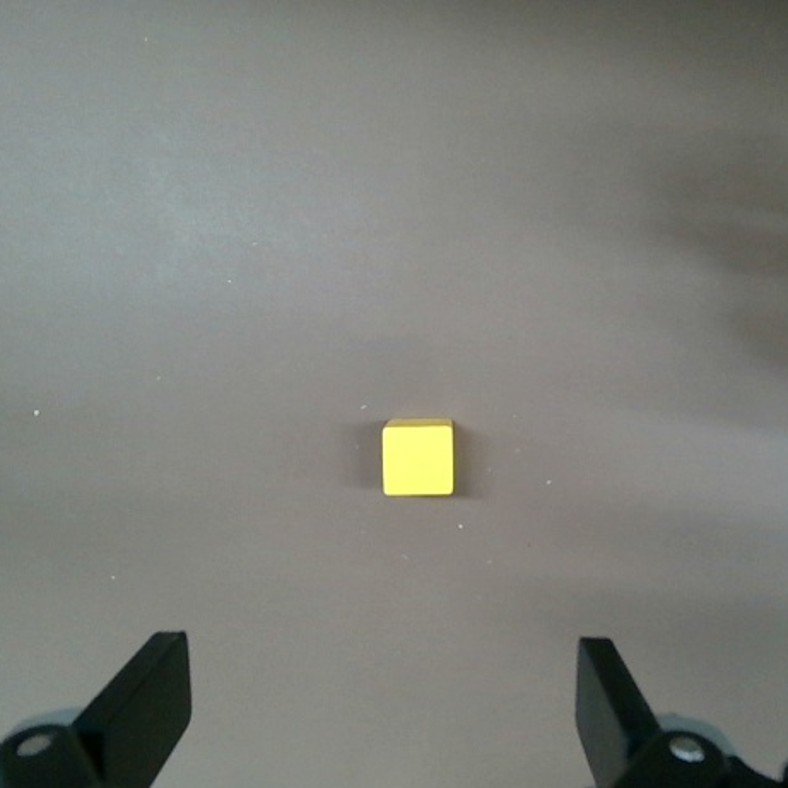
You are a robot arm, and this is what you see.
Q1. How far is the fingertip position from the yellow block at (x=419, y=469)?
A) 17 cm
B) 104 cm
C) 31 cm
D) 57 cm
A1. C) 31 cm

